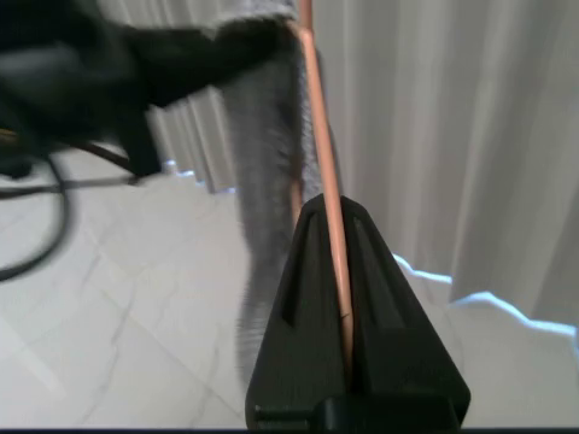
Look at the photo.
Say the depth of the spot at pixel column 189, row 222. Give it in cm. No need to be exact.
about 194 centimetres
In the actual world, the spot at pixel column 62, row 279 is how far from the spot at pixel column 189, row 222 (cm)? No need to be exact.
about 60 centimetres
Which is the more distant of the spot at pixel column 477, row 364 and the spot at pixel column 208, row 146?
the spot at pixel column 208, row 146
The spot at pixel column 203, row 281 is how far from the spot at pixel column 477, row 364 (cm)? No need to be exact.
about 104 centimetres
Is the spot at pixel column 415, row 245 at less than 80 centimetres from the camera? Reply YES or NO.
NO
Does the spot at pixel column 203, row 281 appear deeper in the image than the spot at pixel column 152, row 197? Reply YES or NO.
NO
